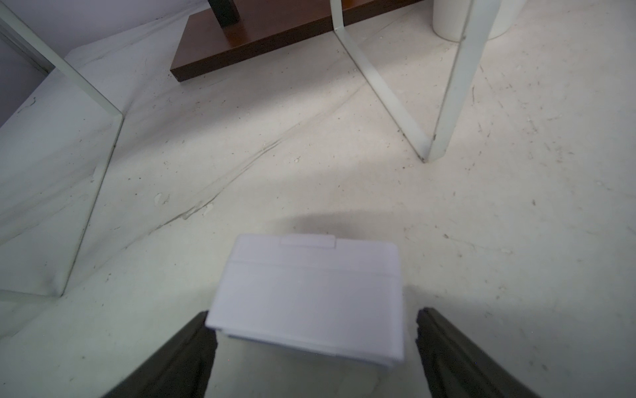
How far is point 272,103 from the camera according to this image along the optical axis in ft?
0.727

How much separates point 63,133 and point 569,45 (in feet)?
1.786

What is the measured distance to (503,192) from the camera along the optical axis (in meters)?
0.131

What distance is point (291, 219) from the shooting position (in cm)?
15.3

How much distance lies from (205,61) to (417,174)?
0.903 feet

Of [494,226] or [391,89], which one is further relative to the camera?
[391,89]

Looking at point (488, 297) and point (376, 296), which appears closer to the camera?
point (376, 296)

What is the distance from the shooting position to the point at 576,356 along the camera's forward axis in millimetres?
92

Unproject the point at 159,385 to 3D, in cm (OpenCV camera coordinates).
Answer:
(-4.8, 5.5, 6.8)

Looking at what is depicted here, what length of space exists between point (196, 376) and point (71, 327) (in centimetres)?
13.3

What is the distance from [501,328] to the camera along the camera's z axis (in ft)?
0.332

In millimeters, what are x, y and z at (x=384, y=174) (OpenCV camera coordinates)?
(49, -13, 154)

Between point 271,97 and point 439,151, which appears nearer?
point 439,151

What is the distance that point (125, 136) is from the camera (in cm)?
25.2

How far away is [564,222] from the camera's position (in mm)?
116

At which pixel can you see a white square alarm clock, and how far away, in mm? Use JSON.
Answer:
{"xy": [309, 296], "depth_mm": 67}

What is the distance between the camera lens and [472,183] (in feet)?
0.451

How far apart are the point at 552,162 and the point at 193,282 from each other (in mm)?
234
